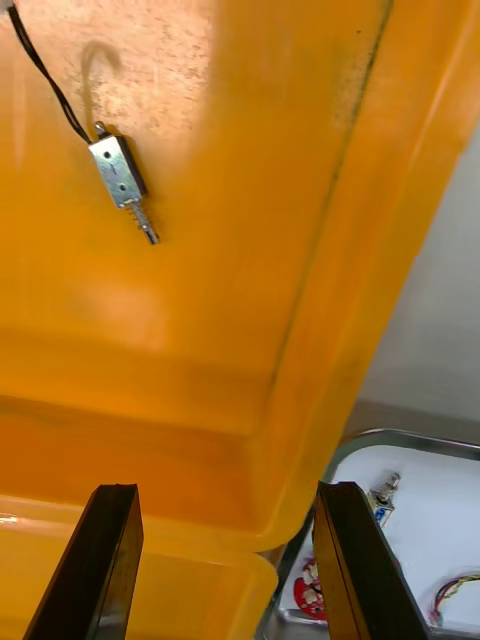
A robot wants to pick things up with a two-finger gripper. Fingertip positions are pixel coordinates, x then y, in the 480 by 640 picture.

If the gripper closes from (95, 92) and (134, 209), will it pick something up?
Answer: No

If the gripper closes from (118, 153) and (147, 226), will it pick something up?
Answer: No

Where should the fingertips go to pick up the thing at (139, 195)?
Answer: [[100, 204], [167, 177]]

